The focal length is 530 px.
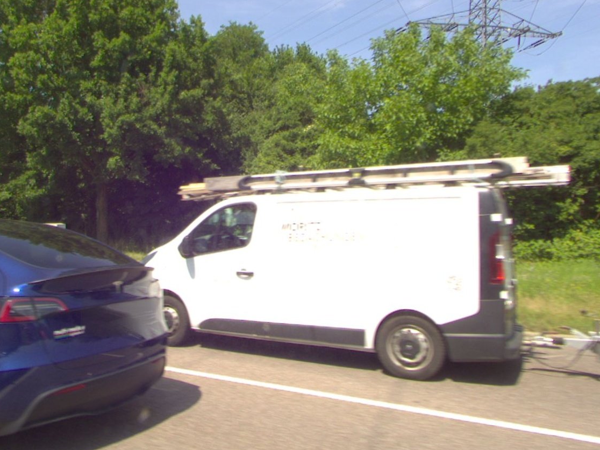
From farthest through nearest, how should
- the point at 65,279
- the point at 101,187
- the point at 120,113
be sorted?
the point at 101,187 → the point at 120,113 → the point at 65,279

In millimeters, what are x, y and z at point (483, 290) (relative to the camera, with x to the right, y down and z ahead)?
(1678, 589, 5243)

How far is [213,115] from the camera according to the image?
2224 cm

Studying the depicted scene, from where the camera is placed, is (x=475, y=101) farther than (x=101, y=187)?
No

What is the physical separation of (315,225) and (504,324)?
2039mm

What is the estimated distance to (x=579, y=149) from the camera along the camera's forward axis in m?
16.8

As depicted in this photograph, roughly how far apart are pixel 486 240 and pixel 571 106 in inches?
562

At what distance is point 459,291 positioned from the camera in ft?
17.5

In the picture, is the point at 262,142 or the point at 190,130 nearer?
the point at 190,130

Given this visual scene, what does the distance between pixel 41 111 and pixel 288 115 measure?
11.2m

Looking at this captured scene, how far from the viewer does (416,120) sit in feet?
54.5

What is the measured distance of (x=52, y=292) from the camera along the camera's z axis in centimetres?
317

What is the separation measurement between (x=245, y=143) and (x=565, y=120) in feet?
44.5

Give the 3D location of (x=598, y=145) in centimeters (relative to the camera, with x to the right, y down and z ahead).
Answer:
(834, -215, 1640)

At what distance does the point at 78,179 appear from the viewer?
29542 mm

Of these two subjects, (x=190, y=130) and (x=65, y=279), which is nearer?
(x=65, y=279)

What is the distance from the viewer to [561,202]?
1696 cm

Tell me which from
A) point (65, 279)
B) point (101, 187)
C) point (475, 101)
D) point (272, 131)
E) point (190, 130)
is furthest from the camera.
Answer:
point (272, 131)

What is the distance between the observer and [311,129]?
24.6 m

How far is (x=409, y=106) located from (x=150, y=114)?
9659mm

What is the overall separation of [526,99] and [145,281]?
1779 cm

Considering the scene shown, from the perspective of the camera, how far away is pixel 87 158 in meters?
24.8

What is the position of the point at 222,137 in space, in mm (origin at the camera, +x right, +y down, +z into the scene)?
(-3510, -3779, 23501)
